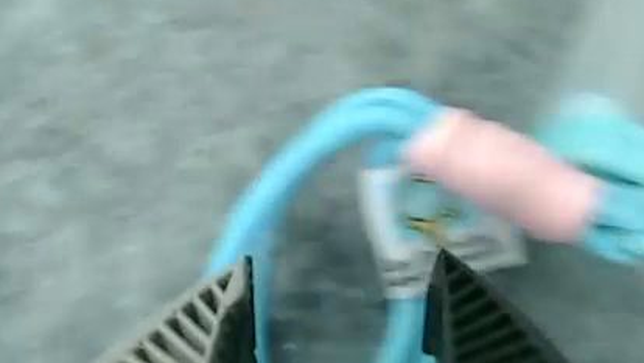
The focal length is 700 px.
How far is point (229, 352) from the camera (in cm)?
10.9
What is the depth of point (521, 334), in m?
0.11
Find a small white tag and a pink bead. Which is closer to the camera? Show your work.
Small white tag: pixel (400, 203), depth ≈ 14.2 cm
Pink bead: pixel (479, 158), depth ≈ 11.3 cm
Depths: 11.3 < 14.2
Closer: pink bead
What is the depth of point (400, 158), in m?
0.13
